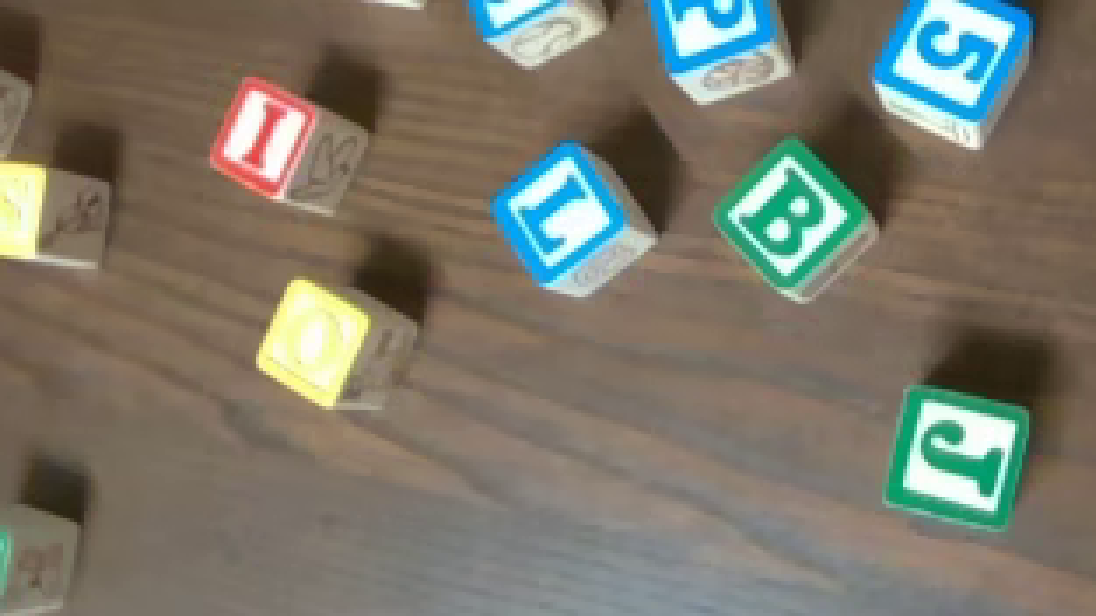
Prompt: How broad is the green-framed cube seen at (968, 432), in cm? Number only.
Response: 3.0

